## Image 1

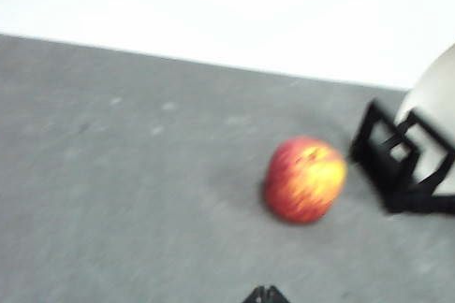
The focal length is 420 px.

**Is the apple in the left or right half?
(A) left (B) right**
(B) right

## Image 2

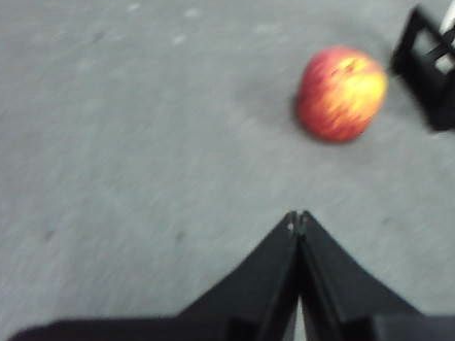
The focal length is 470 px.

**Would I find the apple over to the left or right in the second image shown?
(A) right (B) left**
(A) right

